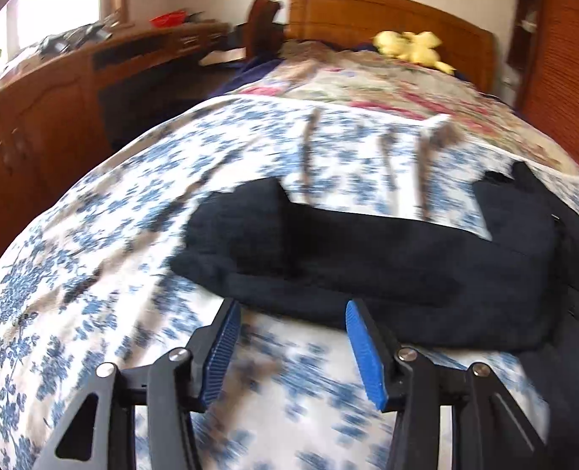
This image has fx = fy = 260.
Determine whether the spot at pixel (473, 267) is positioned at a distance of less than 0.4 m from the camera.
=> yes
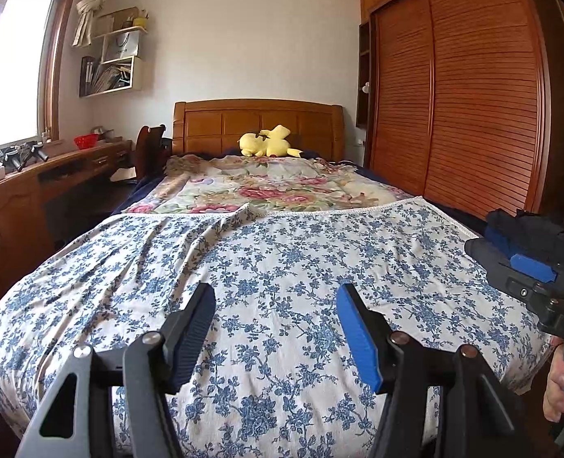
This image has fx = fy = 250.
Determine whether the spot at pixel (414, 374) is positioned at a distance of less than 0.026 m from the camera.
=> no
